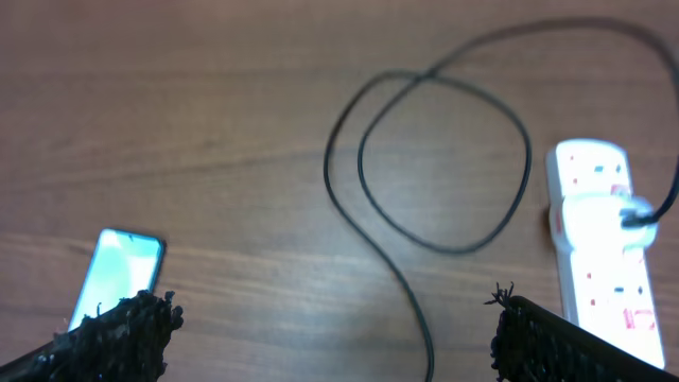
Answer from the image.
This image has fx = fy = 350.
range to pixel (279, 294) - 13.5 inches
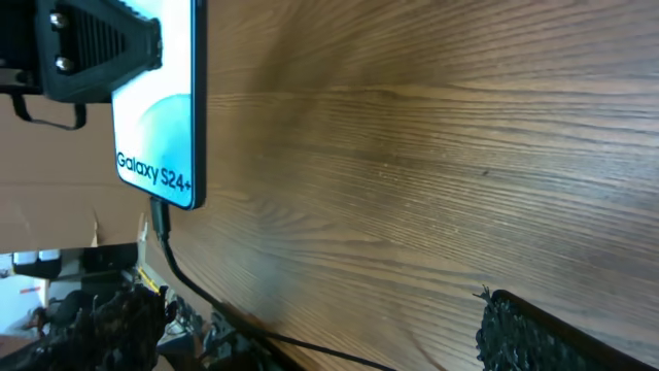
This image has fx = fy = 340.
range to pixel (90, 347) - 2.6 inches
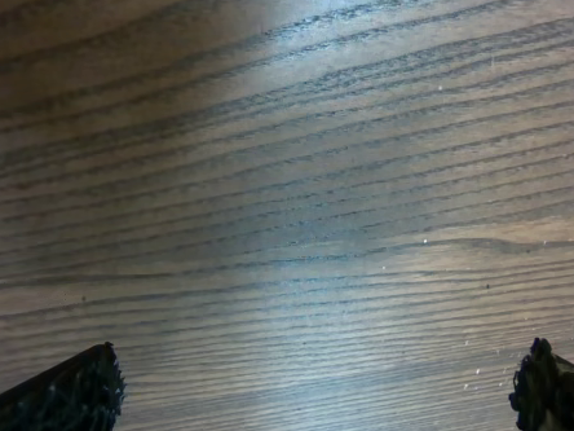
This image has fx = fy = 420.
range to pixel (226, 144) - 5.4 inches
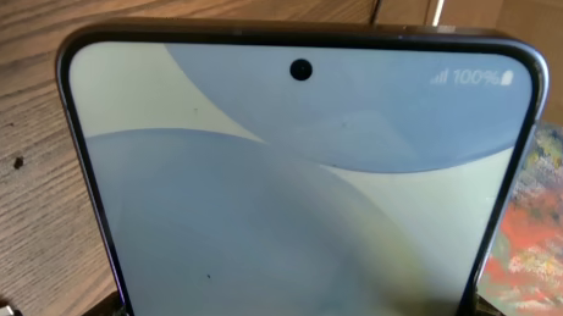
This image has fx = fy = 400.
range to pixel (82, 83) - 2.5 inches
